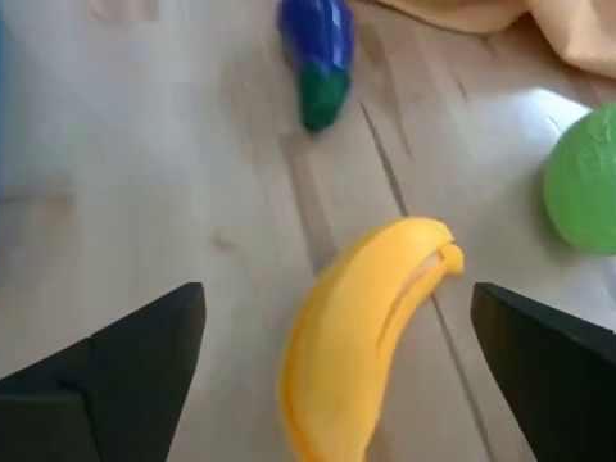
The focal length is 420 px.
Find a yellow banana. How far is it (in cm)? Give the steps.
Position in the image: (380, 280)
Edges: (303, 306), (393, 353)
Size in pixels = √((393 - 303)² + (353 - 306)²) = 102 px
True size ≈ 3.1 cm
Distance = focal length · true size / size in pixels = 420 · 3.1 / 102 = 12.8 cm
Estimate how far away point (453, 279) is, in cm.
17.2
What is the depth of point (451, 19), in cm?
22.8
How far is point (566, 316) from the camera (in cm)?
8.5
